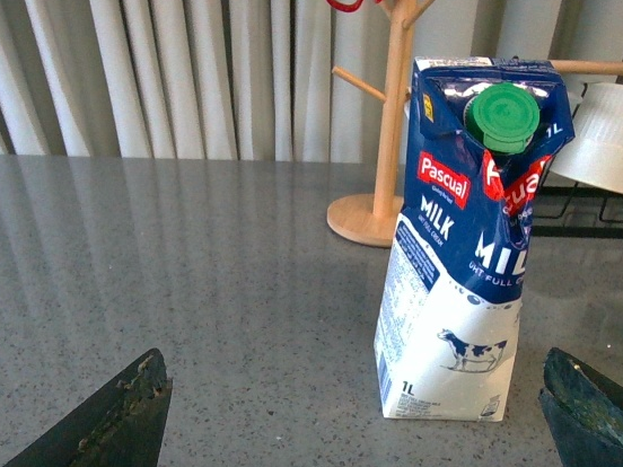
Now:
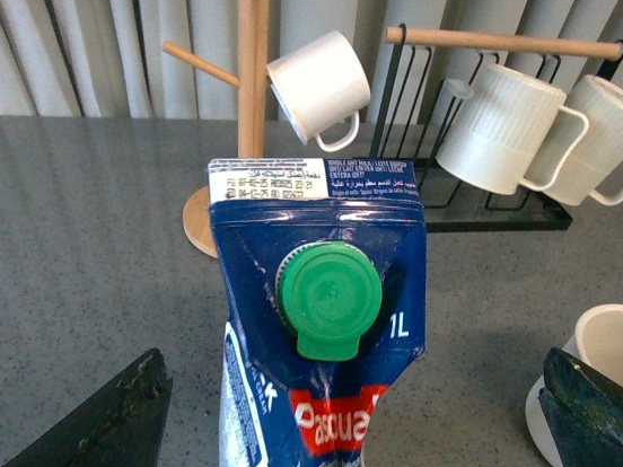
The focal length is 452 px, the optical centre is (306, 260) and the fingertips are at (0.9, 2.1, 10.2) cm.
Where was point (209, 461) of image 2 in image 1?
[364, 362]
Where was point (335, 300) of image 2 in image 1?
[507, 115]
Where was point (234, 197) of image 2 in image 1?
[435, 66]
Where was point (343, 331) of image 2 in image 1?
[514, 134]
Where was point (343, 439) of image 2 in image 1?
[517, 202]
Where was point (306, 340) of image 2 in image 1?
[489, 138]
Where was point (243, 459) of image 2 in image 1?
[419, 292]
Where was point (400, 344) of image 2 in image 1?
[556, 136]
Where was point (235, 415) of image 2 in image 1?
[409, 269]
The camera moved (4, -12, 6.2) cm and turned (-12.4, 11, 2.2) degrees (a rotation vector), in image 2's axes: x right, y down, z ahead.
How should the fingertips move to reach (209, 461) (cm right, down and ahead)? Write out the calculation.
In image 1: (364, 362)
Lens distortion: small
Corrected for the turn = (364, 362) rotated by (12.4, -11, -2.2) degrees = (278, 261)
Shift in y = 261 - 461 = -200 px
Pixels from centre = 261 - 260 = 1 px
Depth = (focal length × move down - pixels from centre × move ahead) / shift = (452 × (-12) - 1 × 6.2) / (-200) = (-5424 - 6.2) / (-200) = -5430.2 / (-200) = 27.2 cm
Right of the camera ≈ -5.9 cm
Down from the camera ≈ 12.2 cm
Offset = (right, down, depth) - fingertips = (-5.9, 12.2, 27.2) - (0.9, 2.1, 10.2) = (-6.8, 10.1, 17.0) cm
Between the fingers? no
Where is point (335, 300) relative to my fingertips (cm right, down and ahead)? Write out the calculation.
In image 1: (507, 115)
Lens distortion: small
Corrected for the turn = (507, 115) rotated by (12.4, -11, -2.2) degrees = (416, 5)
Shift in y = 5 - 300 = -295 px
Pixels from centre = 5 - 260 = -255 px
Depth = (focal length × move down - pixels from centre × move ahead) / shift = (452 × (-12) - (-255) × 6.2) / (-295) = (-5424 - (-1581)) / (-295) = -3843 / (-295) = 13.0 cm
Right of the camera = (x - centre x) × depth / focal length = (335 - 306) × 13.0 / 452 = 0.8 cm
Down from the camera = (y - centre y) × depth / focal length = (300 - 260) × 13.0 / 452 = 1.2 cm
Offset = (right, down, depth) - fingertips = (0.8, 1.2, 13.0) - (0.9, 2.1, 10.2) = (-0.1, -0.9, 2.8) cm
Between the fingers? no
